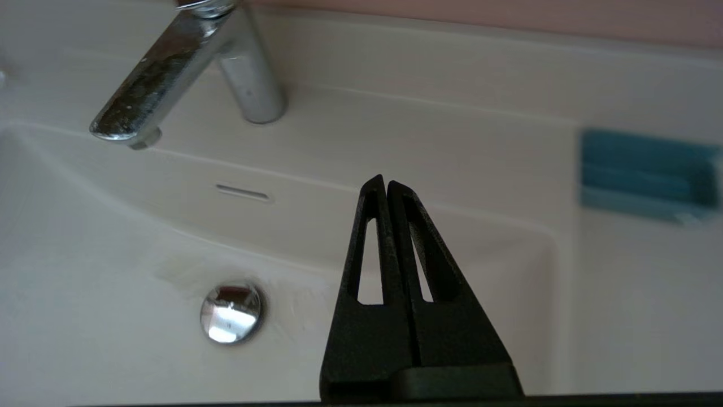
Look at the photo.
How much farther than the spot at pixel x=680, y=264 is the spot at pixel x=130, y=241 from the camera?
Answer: approximately 123 millimetres
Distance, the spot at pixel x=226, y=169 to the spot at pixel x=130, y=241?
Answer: approximately 188 millimetres
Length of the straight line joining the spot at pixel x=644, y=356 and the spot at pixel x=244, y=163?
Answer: approximately 391 millimetres
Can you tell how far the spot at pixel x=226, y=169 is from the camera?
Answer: approximately 367 millimetres
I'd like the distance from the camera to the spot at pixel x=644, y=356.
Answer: approximately 294 millimetres
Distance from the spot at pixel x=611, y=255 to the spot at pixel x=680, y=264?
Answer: approximately 56 millimetres
